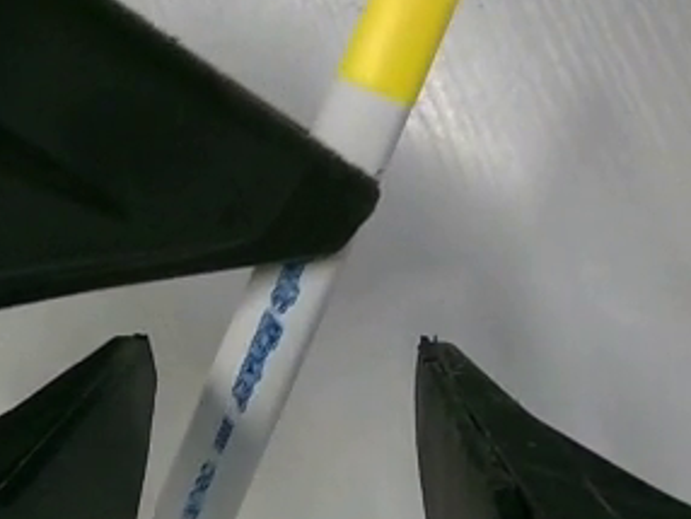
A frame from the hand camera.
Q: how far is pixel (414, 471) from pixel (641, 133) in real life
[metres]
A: 0.122 m
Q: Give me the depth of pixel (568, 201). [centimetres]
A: 28.2 cm
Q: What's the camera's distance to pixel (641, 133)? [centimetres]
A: 27.7 cm
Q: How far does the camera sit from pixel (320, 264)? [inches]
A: 5.9 in
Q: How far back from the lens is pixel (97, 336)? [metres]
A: 0.318 m
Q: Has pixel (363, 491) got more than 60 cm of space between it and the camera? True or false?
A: false
